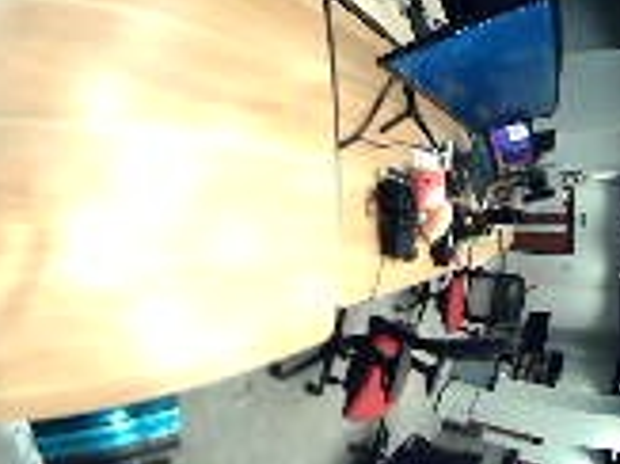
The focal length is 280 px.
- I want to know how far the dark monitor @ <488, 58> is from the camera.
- Approx. 0.504 m
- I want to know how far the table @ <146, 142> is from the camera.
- Approx. 0.270 m
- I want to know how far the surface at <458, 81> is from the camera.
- Approx. 0.601 m
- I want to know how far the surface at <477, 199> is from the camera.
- Approx. 1.230 m
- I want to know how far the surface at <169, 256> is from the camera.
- Approx. 0.298 m
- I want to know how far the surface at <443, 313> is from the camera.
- Approx. 2.035 m
